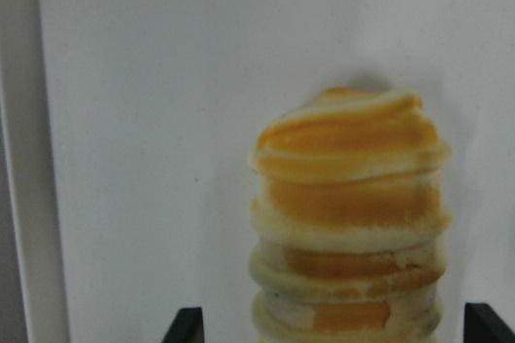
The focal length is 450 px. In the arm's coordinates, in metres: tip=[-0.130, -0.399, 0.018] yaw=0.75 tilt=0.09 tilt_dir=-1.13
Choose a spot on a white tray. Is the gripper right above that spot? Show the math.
White tray: at (153, 41)
Where the gripper would land: (330, 317)
Offset right in the image ~ -0.061 m
Offset up in the image ~ 0.098 m
Image right, in the arm's axes = (cos(yaw), sin(yaw)) = (cos(0.75), sin(0.75)) = (0.732, 0.682)
Image up, in the arm's axes = (-sin(yaw), cos(yaw)) = (-0.682, 0.732)
Move = offset right * image right + offset up * image up = -0.061 * (0.732, 0.682) + 0.098 * (-0.682, 0.732) = (-0.111, 0.030) m
Target = tip + move = (-0.130, -0.399) + (-0.111, 0.030) = (-0.241, -0.369) m
Length of the move = sqrt((-0.111)**2 + 0.030**2) = 0.115 m
Lined up (within 0.02 m)? 0.115 >= 0.02, so no
